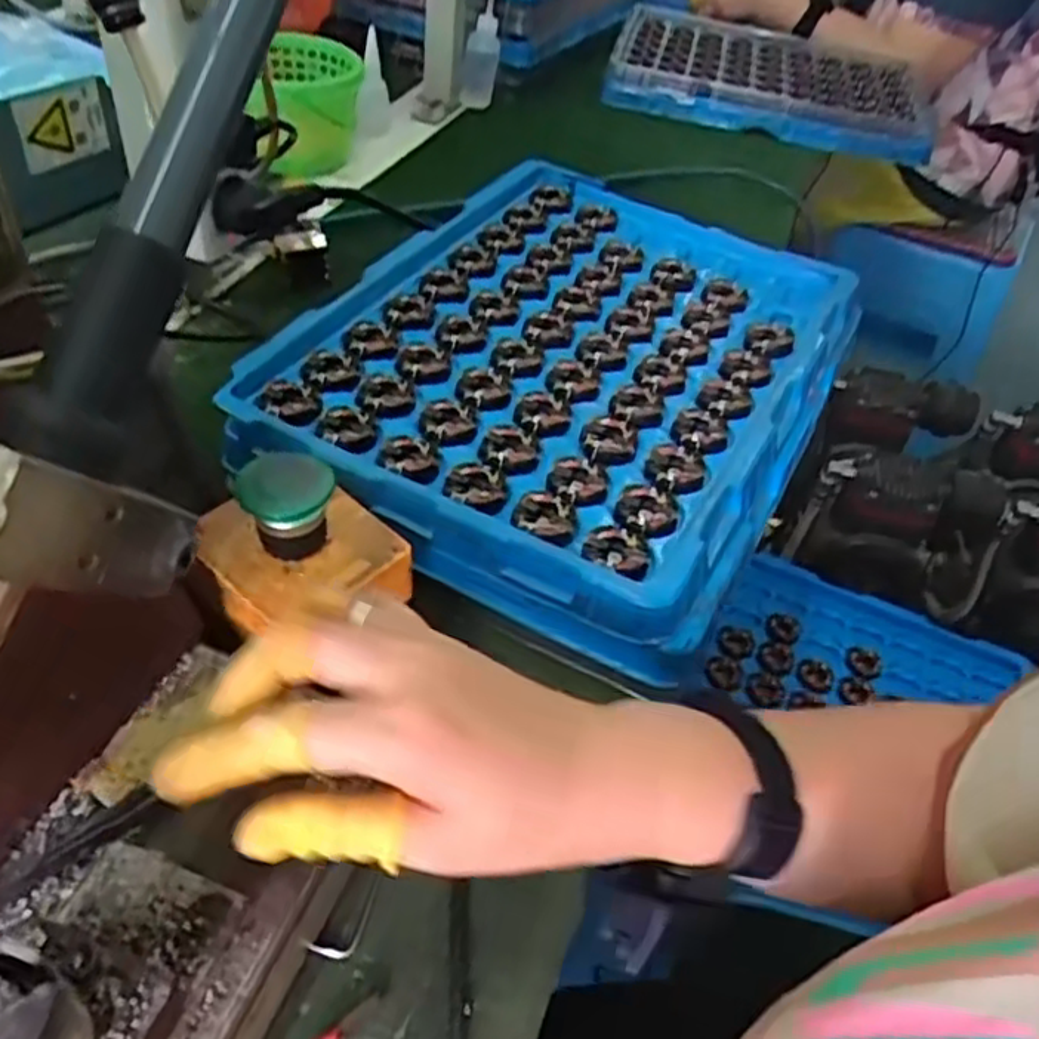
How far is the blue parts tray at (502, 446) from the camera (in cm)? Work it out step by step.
Edge pixels: (238, 360), (722, 600)
True span ≈ 33.2 cm
Apparent span = sqrt((722 - 238)^2 + (600 - 360)^2) = 540 px
Focal length ≈ 860 px
Depth = focal length * true span / apparent span = 860 * 33.2 / 540 = 52.9 cm
